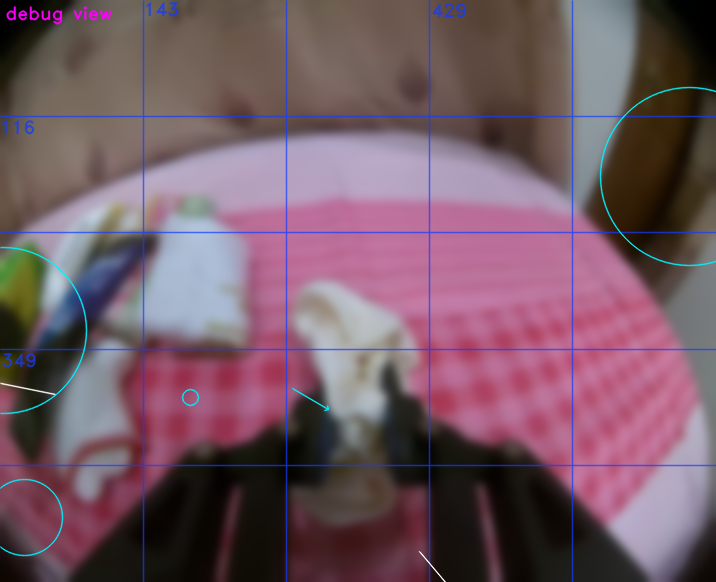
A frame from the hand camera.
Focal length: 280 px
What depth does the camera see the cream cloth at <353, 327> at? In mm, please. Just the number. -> 102
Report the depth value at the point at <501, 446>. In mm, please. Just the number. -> 66
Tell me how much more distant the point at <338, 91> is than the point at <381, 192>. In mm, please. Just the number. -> 56
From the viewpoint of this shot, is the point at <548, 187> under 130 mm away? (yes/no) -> no
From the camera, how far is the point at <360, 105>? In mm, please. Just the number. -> 326
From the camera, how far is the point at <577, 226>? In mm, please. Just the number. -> 249
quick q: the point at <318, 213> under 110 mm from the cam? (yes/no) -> no
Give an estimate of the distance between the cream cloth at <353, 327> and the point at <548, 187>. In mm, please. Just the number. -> 400
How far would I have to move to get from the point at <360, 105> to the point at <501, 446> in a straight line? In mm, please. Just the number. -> 423
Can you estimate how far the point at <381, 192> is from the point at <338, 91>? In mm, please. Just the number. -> 205
